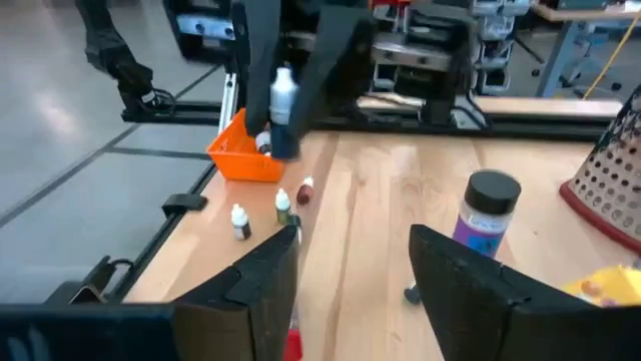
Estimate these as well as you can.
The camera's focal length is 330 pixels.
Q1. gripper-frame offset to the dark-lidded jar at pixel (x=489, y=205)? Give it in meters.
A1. Right: 0.139 m, then down: 0.065 m, then forward: 0.169 m.

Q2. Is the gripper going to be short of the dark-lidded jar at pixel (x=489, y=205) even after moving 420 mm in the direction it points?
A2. No.

